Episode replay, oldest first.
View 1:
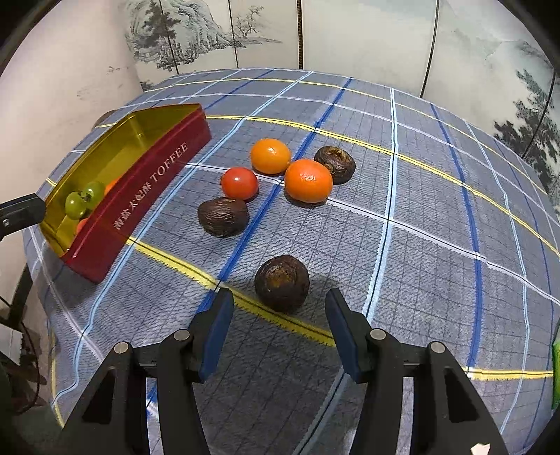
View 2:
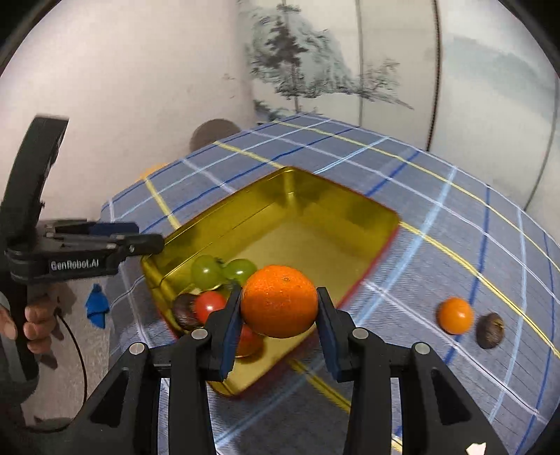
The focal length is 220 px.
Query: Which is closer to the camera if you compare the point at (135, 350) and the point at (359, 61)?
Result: The point at (135, 350) is in front.
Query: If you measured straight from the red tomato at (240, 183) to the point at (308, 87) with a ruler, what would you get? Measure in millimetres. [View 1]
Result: Looks like 322 mm.
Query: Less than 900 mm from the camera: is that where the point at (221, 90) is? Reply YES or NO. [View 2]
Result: NO
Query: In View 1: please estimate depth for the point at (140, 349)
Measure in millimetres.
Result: Close to 67 mm.
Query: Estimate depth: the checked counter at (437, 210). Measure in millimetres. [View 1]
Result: The camera is 173 mm from the checked counter at (437, 210).
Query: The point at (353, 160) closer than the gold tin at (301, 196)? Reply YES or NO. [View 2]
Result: NO
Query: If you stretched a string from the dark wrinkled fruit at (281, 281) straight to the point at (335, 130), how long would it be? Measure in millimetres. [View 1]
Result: approx 220 mm
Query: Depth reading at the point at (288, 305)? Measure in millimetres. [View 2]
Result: Roughly 94 mm from the viewpoint.
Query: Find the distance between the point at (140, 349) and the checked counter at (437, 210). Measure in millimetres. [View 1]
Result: The distance is about 254 mm.
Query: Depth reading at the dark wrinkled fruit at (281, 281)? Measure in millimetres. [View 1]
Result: 121 mm, roughly.
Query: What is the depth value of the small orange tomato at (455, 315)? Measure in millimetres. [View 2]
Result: Approximately 138 mm.
